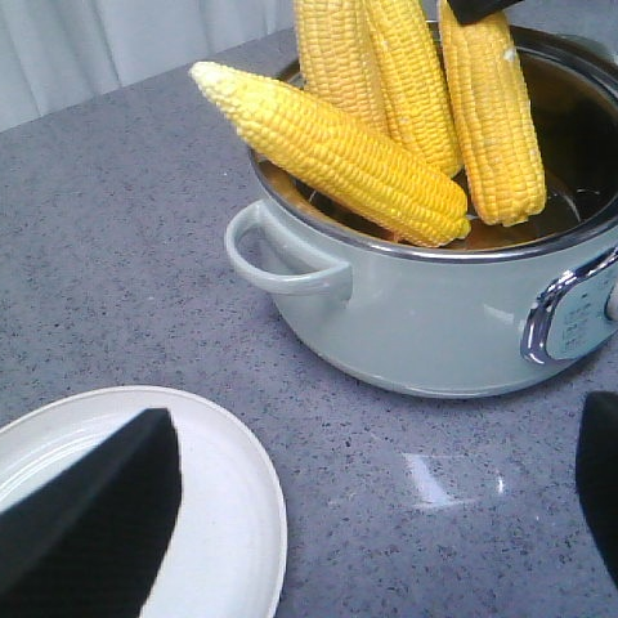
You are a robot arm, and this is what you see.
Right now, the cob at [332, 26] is 30.4 cm from the gripper tips.
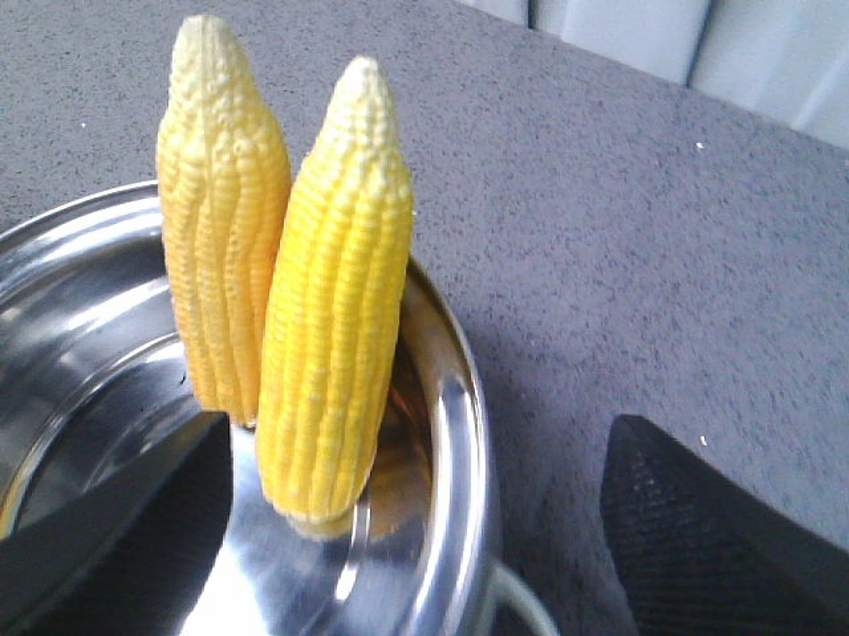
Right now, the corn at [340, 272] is 10.0 cm from the gripper tips.
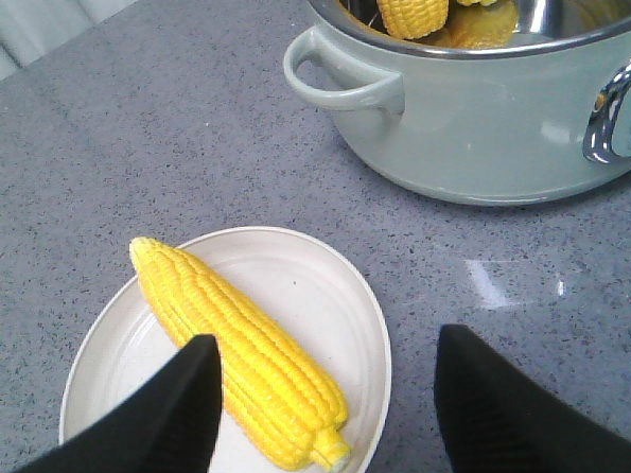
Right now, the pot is 19.6 cm from the gripper tips.
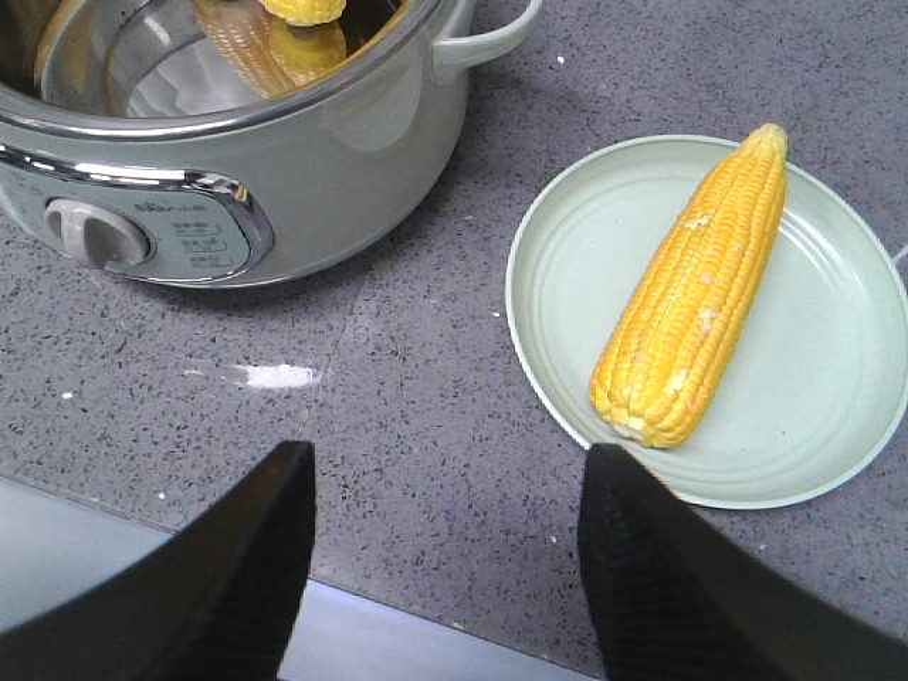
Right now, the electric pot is 19.5 cm from the gripper tips.
